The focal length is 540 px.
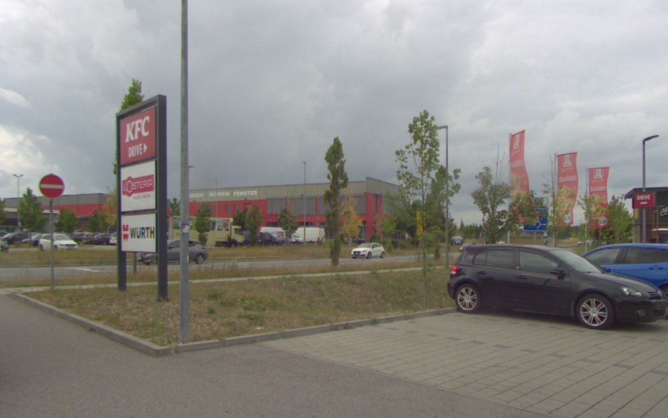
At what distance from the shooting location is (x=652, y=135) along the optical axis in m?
23.1

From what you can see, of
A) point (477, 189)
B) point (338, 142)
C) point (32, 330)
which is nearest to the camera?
point (32, 330)

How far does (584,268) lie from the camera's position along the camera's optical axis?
33.3ft

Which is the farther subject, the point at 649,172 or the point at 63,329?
the point at 649,172

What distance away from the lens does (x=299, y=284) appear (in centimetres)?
1820

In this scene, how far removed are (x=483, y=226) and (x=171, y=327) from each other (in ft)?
53.4

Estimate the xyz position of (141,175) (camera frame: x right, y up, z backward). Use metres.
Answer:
(-4.54, 0.75, -12.51)

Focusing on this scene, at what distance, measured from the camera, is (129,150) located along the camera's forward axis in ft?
42.8

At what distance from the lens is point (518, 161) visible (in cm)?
2441

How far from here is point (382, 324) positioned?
9.40 m

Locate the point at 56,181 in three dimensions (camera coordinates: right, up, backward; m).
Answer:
(-7.07, 0.67, -13.44)

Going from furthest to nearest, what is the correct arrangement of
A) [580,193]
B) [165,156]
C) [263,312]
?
1. [580,193]
2. [165,156]
3. [263,312]

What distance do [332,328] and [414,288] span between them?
1384 centimetres

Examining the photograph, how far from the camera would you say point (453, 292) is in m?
11.8

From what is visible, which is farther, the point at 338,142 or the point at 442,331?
the point at 338,142

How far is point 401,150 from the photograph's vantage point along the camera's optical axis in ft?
58.7

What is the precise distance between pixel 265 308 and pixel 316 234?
62.6 meters

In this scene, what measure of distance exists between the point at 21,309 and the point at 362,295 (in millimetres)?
11638

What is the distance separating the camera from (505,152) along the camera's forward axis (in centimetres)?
2205

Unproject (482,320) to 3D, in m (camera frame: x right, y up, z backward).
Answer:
(2.78, -2.03, -10.18)

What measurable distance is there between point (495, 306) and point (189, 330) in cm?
731

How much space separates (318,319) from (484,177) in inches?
564

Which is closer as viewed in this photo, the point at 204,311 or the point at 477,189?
the point at 204,311
